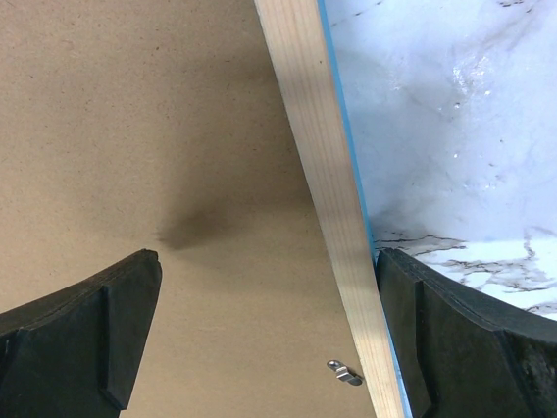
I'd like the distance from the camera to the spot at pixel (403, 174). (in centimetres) Approximately 13.6 centimetres.
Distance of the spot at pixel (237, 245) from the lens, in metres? Approximately 0.162 metres.
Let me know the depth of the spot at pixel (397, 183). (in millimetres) Approximately 139 millimetres.
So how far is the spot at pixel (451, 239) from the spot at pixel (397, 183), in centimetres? Approximately 3.5 centimetres.
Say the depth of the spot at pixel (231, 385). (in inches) Approximately 8.9 inches.
